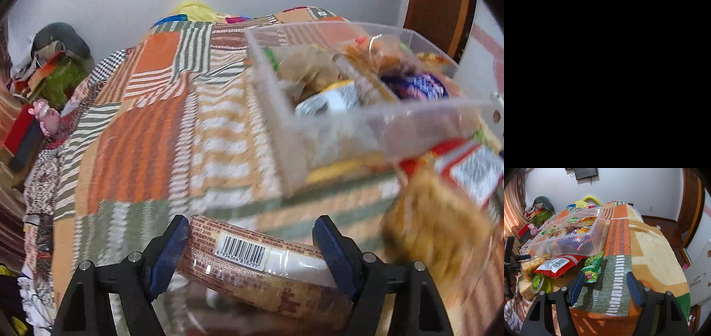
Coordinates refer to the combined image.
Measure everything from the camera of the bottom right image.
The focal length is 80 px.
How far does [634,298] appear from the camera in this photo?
0.074 m

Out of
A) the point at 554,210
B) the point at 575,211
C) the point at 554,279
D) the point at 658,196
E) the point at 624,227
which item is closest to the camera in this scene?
the point at 554,279

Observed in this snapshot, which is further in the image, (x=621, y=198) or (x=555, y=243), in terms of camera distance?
(x=621, y=198)

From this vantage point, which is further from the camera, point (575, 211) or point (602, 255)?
point (575, 211)

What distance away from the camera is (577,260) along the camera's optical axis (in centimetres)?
14.7

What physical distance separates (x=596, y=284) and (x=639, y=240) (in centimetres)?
14.0

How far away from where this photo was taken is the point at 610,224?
265 mm

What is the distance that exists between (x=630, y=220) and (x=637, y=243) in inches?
5.02

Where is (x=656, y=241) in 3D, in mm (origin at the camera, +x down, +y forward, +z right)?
(-33, 183, 139)

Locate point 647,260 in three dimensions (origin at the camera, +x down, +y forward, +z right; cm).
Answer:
(1.4, 14.5, 8.5)

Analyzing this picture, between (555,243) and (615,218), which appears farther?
(615,218)

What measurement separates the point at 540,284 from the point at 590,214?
24.5cm

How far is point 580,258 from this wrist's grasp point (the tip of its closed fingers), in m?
0.063

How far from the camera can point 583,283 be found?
10.3 cm

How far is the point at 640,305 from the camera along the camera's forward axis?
5.8cm

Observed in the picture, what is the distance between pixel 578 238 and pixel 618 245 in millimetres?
92

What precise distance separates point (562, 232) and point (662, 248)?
30.9cm

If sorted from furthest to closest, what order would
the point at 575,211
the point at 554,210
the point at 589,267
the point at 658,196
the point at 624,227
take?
1. the point at 554,210
2. the point at 658,196
3. the point at 575,211
4. the point at 624,227
5. the point at 589,267

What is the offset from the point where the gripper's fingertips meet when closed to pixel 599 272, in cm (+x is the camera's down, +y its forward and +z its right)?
(-0.5, 0.2, -1.1)

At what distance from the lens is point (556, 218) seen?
0.606 meters

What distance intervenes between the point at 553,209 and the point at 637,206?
5.877 ft

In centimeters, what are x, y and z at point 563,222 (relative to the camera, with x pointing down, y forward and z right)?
(-12.4, 27.1, -16.7)

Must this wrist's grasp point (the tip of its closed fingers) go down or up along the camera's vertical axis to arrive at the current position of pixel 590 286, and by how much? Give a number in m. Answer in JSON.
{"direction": "down", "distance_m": 0.020}

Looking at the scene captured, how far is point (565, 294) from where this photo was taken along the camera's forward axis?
0.217 feet

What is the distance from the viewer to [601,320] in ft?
0.264

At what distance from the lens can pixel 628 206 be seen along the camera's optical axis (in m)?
0.502

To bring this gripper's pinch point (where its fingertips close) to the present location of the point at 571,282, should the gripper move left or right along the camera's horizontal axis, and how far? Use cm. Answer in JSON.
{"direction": "left", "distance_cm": 4.1}
